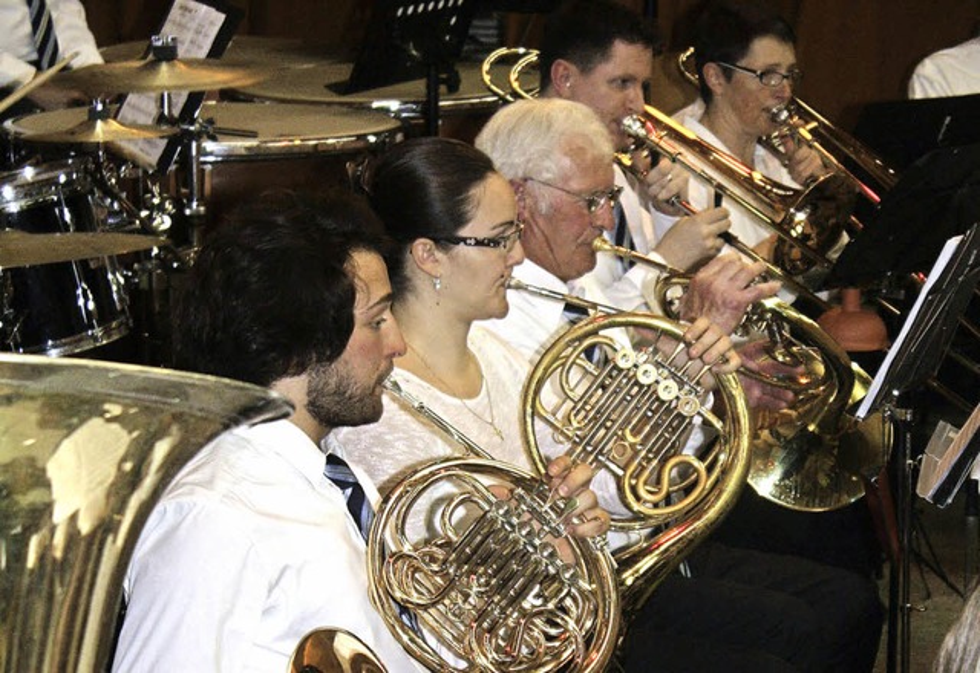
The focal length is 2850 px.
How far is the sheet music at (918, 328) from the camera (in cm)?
454.7
